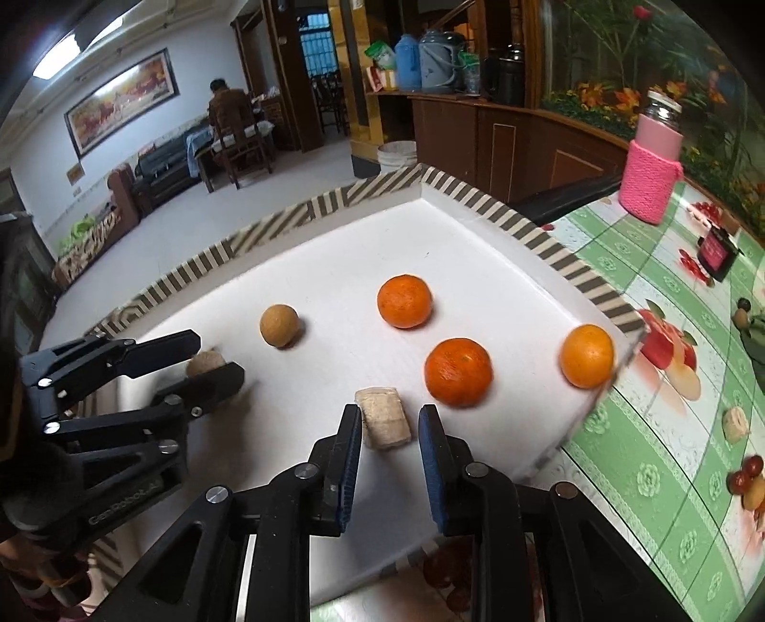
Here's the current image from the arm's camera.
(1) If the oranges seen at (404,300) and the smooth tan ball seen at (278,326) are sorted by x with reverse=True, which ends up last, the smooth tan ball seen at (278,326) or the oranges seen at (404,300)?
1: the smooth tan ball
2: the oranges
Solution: 1
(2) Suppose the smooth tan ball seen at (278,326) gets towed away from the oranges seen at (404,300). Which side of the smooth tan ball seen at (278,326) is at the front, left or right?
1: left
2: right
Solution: 1
